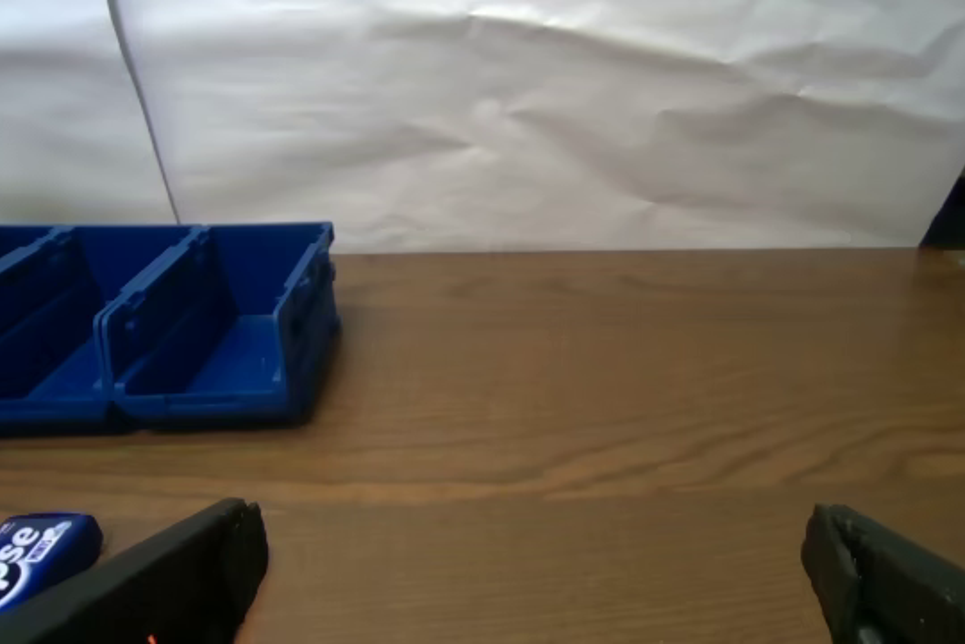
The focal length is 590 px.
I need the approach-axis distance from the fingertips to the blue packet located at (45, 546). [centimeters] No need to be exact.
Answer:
Approx. 11 centimeters.
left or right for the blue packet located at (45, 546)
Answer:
Left.
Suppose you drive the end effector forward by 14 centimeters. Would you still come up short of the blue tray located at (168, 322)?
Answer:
Yes.
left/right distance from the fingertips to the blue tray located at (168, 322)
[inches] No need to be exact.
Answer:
Left by 10 inches.
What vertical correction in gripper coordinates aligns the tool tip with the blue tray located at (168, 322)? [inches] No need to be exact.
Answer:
Down by 4 inches.
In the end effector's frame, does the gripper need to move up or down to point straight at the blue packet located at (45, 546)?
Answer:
Down.
